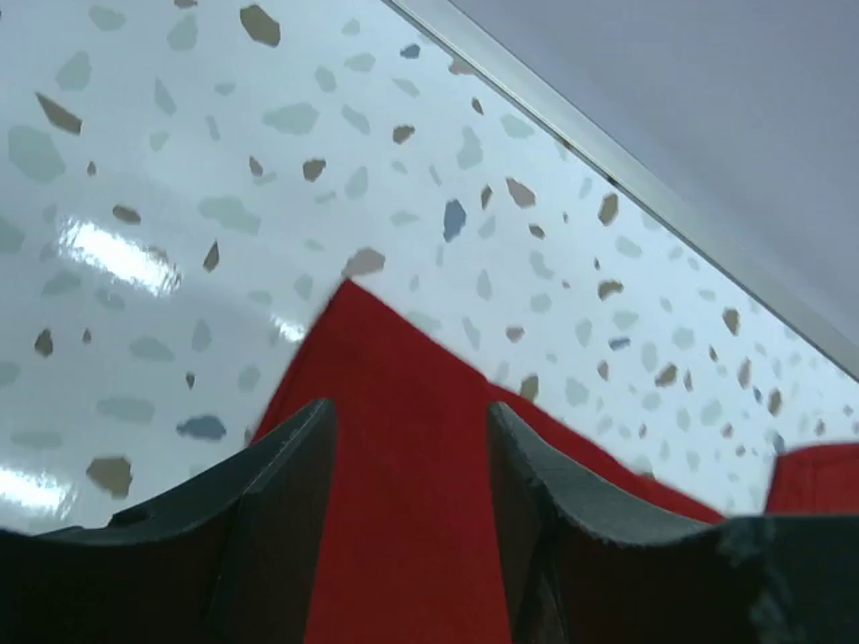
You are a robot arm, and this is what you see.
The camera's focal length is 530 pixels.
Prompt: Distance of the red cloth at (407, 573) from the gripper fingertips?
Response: Around 15.2 cm

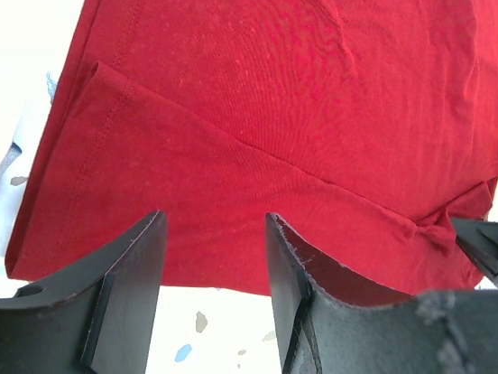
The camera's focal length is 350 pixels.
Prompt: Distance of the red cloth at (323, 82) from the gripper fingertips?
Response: Around 20.8 cm

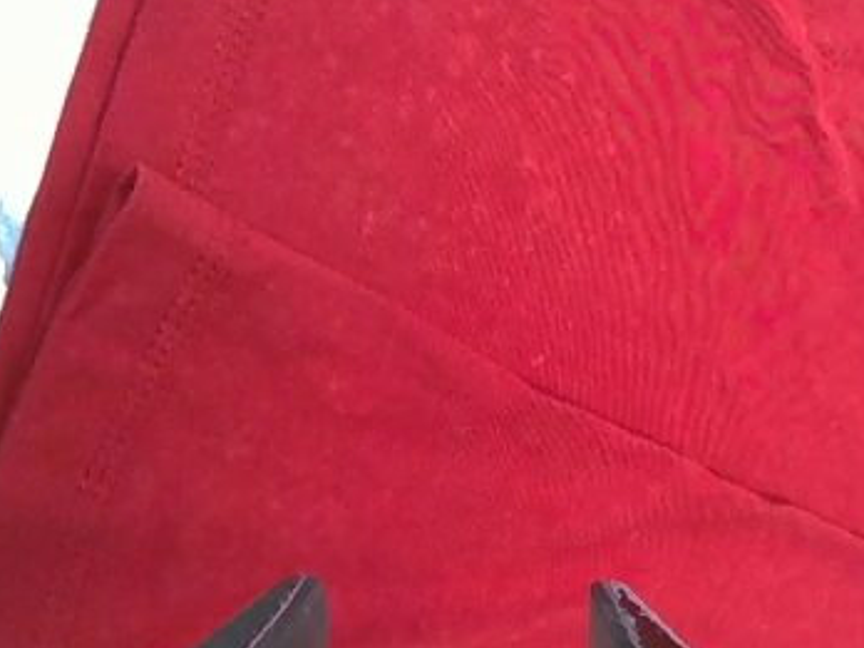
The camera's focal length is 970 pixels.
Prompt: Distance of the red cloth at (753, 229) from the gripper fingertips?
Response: Around 20.1 cm

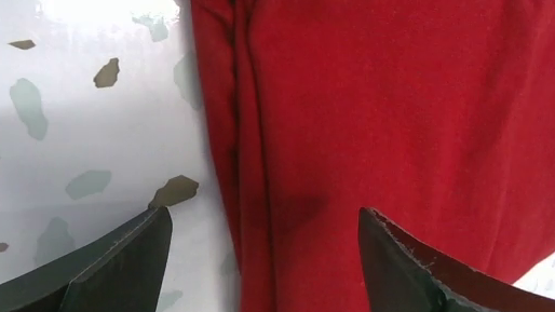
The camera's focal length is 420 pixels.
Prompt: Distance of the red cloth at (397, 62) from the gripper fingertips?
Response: Around 8.1 cm

